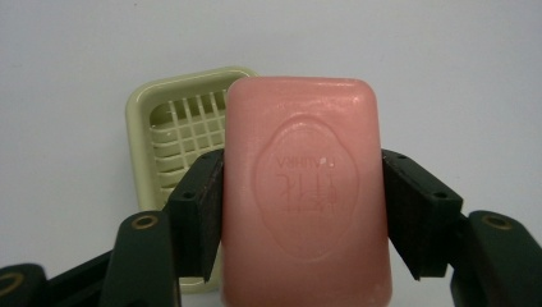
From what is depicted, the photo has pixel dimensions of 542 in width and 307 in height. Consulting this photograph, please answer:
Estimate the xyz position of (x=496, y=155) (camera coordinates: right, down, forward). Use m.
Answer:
(0.173, 0.001, 0.211)

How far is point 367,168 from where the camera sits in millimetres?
82

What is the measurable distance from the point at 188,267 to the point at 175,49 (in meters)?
0.19

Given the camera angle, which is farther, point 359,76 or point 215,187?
point 359,76

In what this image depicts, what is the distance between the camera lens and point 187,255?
6.9 cm

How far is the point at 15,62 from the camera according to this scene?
0.20 m

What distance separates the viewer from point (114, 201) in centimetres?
16.9

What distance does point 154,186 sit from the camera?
0.15m

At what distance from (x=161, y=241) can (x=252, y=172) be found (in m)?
0.03

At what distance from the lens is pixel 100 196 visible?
16.9cm

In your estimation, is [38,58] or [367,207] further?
[38,58]

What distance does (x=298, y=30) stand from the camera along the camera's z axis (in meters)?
0.24

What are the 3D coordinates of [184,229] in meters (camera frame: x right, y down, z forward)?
(-0.021, 0.018, 0.068)

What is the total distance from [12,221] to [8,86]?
3.82 inches

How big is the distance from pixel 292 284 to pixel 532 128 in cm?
26.3

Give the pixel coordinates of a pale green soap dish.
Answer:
(168, 120)

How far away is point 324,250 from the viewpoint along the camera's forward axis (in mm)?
76

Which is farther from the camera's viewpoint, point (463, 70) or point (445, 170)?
point (463, 70)
